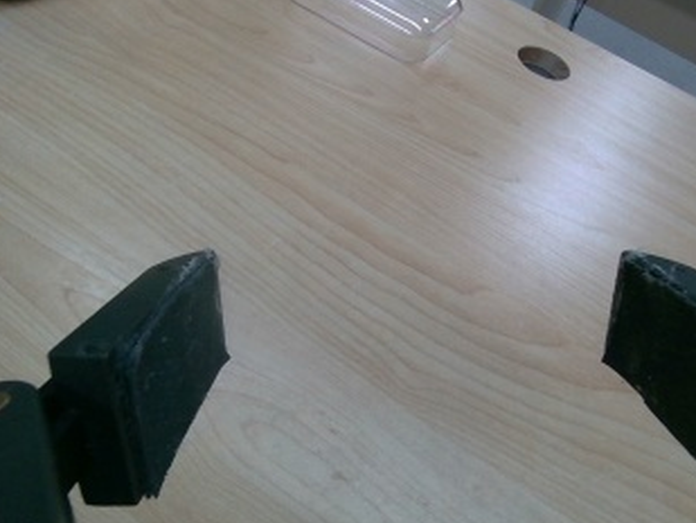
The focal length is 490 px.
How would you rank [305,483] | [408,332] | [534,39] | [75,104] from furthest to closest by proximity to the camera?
1. [534,39]
2. [75,104]
3. [408,332]
4. [305,483]

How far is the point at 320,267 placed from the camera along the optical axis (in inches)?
10.02

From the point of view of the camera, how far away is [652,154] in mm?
364

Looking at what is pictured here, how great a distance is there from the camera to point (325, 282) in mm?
249

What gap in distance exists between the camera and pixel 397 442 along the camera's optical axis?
0.678ft

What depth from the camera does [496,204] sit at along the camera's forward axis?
30.4 centimetres

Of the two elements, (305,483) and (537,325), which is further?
(537,325)

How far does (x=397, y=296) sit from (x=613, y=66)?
35.3cm

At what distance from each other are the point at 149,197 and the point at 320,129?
114mm

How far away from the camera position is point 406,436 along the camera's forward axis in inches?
8.22

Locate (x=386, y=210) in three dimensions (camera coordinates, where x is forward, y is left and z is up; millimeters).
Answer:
(285, -23, 30)

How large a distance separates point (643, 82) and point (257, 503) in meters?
0.468

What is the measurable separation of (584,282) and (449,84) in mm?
188

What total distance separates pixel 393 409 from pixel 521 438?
2.38 inches

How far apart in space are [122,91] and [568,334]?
29.7cm

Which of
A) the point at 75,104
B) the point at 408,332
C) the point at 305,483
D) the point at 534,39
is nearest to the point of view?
the point at 305,483

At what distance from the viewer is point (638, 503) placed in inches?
8.08

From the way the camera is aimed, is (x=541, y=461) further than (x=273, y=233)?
No

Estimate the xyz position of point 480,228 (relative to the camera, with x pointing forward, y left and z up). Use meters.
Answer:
(0.288, -0.080, 0.020)

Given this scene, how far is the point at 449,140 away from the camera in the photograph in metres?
0.332

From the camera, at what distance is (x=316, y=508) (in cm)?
18.8

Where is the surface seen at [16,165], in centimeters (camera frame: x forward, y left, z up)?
(26.3, 16.9, 4.9)

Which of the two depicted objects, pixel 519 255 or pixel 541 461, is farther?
pixel 519 255
